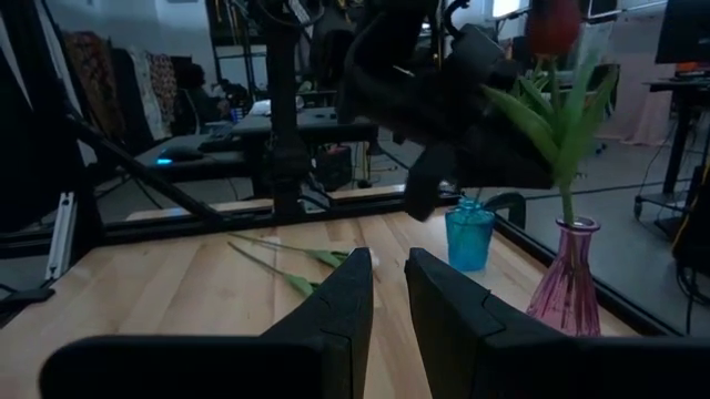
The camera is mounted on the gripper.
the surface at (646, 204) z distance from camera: 2.74m.
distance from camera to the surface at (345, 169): 3.16m.
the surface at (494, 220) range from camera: 0.50m.
